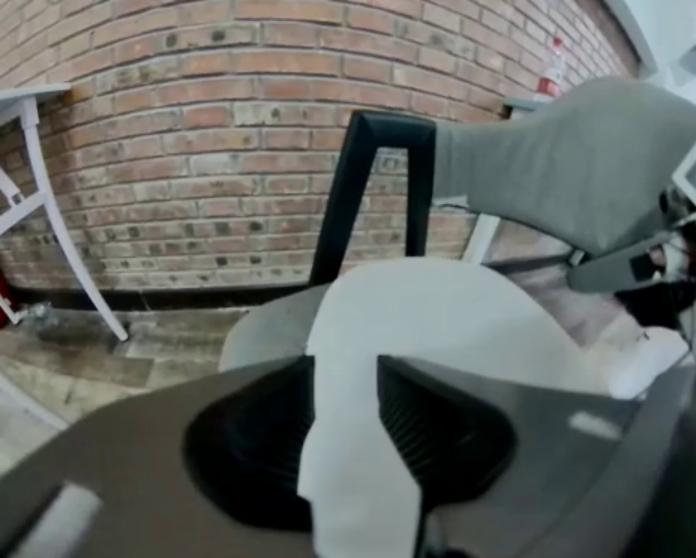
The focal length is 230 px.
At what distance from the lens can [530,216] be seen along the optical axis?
0.267 meters

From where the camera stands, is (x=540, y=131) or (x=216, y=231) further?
(x=216, y=231)

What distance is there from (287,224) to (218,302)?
0.394m

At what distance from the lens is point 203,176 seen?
1.522ft

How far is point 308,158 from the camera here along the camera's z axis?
1.643 ft

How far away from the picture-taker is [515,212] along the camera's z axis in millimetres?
274

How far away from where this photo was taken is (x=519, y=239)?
0.889m

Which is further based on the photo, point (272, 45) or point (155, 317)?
point (155, 317)

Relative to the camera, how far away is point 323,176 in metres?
0.541

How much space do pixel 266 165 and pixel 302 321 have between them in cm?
44.5

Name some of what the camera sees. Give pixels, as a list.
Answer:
- brick wall [212, 51]
- white cushion [452, 323]

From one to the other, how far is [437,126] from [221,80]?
0.464m

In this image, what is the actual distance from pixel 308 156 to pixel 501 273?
41.94 inches

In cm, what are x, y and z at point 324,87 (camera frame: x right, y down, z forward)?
(-5.2, -42.4, 39.7)

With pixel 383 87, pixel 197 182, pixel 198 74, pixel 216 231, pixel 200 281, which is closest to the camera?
pixel 198 74

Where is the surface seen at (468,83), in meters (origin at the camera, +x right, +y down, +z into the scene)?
(0.334, -0.520, 0.434)

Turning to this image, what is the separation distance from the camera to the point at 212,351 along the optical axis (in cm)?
63.1

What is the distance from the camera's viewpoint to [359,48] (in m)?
0.350
